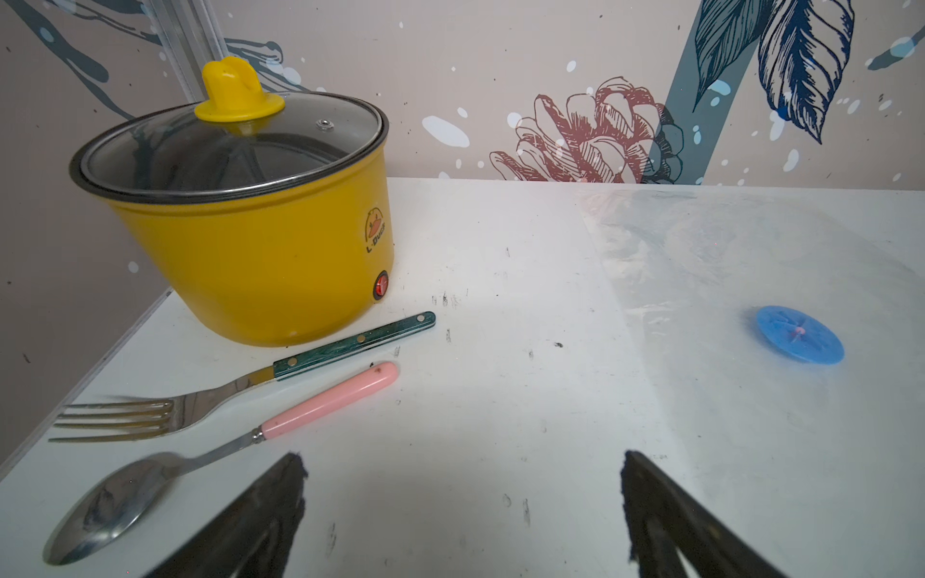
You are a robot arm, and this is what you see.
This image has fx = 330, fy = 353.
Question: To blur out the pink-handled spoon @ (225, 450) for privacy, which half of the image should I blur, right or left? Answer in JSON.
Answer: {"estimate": "left"}

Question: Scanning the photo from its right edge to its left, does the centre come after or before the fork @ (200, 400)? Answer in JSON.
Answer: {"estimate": "before"}

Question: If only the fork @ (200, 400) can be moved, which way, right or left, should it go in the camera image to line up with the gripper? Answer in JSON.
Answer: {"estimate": "right"}

